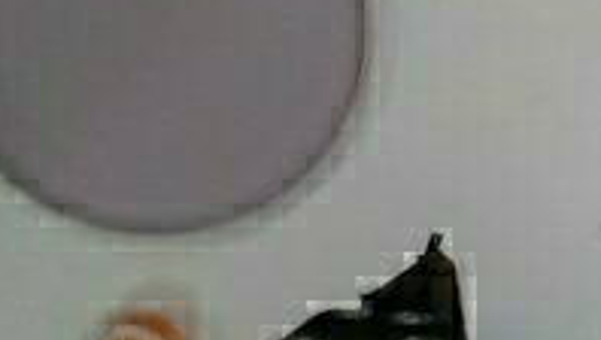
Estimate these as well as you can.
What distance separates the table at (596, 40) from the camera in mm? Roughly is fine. 515
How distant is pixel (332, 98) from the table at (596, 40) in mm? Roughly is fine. 154
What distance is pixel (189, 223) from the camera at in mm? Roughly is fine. 531
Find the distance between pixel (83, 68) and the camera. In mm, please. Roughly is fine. 528
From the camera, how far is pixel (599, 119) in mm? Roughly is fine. 516
